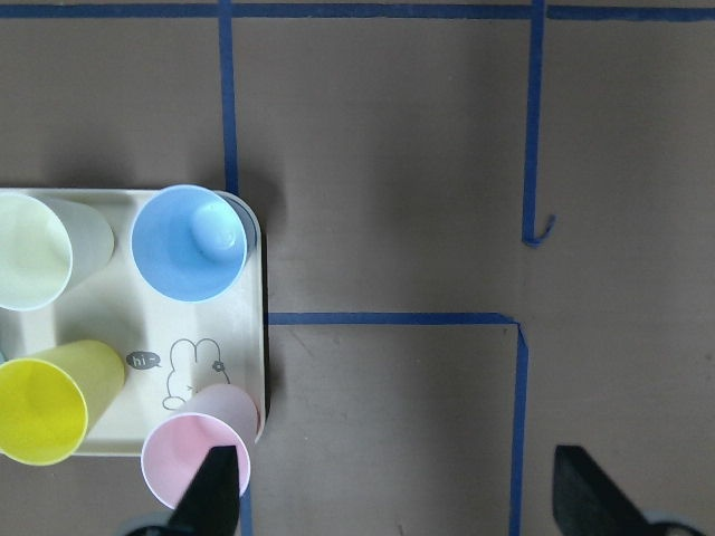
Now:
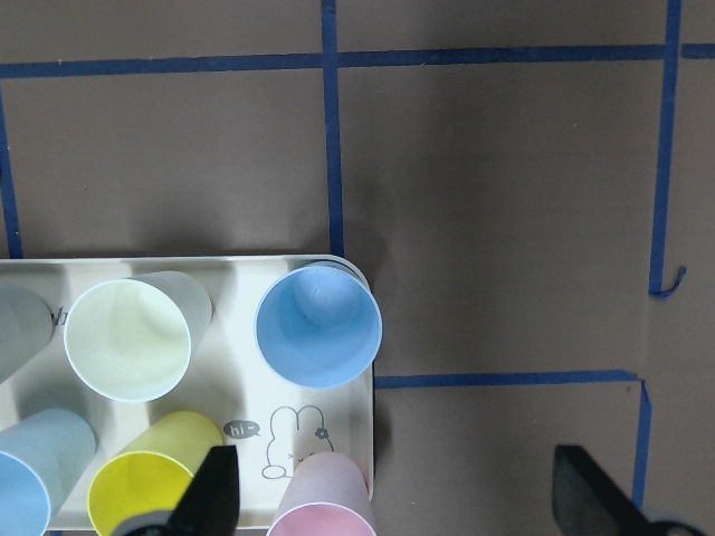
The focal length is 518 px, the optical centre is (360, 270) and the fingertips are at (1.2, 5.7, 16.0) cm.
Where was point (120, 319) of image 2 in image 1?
[23, 243]
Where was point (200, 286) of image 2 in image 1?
[103, 218]
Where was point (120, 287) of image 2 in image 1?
[21, 208]
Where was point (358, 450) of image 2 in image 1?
[252, 384]
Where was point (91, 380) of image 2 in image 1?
out of view
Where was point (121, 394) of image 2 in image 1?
[10, 304]
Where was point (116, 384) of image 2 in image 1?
[7, 297]
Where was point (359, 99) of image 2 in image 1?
[251, 48]
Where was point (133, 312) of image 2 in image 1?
[39, 238]
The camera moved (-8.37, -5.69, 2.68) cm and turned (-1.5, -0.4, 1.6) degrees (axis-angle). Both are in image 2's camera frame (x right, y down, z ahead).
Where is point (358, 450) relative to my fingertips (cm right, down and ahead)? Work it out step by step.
In image 1: (252, 384)
Lens distortion: small
With the camera's turn undone = (252, 384) rotated by (1.5, 0.4, -1.6) degrees = (259, 373)
Shift in x = 259 - 358 = -99 px
Pixels from centre = 259 - 360 = -101 px
Depth = (focal length * move right - pixels from centre * move ahead) / shift = (518 * (-8.37) - (-101) * 2.68) / (-99) = (-4335.66 - (-270.68)) / (-99) = -4064.98 / (-99) = 41.1 cm
Right of the camera = (x - centre x) * depth / focal length = (358 - 360) * 41.1 / 518 = -0.2 cm
Down from the camera = (y - centre y) * depth / focal length = (450 - 270) * 41.1 / 518 = 14.3 cm
From the fingertips = (right, down, depth) - fingertips = (-0.2, 14.3, 41.1) - (1.2, 5.7, 16.0) = (-1.4, 8.6, 25.1) cm
Between the fingers? no
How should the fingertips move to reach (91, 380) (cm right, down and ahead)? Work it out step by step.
In image 1: out of view, so can't triangulate
Estimated depth ~ 30.8 cm
Right of the camera = (x - centre x) * depth / focal length = (91 - 360) * 30.8 / 518 = -16.0 cm
Down from the camera = (y - centre y) * depth / focal length = (380 - 270) * 30.8 / 518 = 6.5 cm
From the fingertips = (right, down, depth) - fingertips = (-16.0, 6.5, 30.8) - (1.2, 5.7, 16.0) = (-17.2, 0.8, 14.8) cm
Between the fingers? no
